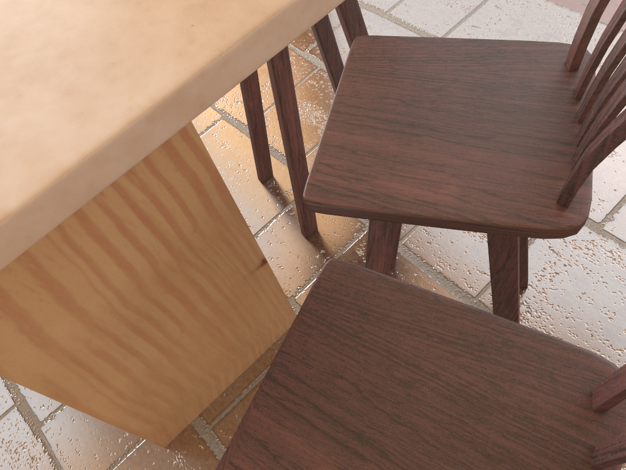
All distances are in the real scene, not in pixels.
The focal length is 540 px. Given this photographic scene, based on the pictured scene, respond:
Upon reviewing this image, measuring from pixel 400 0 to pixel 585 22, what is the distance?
1.71 metres

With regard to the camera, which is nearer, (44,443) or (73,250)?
(73,250)

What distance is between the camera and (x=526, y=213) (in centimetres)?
78

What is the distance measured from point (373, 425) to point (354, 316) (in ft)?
0.48

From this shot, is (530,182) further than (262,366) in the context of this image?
No

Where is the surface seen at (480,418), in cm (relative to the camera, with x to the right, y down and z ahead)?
(20, 22, 65)

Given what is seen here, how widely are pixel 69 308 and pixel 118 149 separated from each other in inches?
25.7

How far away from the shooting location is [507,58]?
0.94 m

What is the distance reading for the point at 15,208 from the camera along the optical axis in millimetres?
412

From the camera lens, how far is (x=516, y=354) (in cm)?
68

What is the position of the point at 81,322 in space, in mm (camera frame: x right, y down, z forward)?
(-443, 166, 1034)

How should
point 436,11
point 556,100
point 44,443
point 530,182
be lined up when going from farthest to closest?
point 436,11 > point 44,443 > point 556,100 > point 530,182

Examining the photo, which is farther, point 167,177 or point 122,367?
point 122,367

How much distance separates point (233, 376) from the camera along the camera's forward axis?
1.61 m

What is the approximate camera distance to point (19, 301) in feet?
2.97

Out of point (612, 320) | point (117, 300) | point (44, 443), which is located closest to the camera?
point (117, 300)

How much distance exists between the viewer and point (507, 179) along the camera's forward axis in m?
0.81

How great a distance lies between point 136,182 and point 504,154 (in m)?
0.61

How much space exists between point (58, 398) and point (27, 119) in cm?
83

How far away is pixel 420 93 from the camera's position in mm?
935

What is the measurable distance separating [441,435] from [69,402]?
0.84m

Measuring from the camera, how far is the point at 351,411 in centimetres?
68

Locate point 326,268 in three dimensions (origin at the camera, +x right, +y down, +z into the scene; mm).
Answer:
(20, 49, 793)
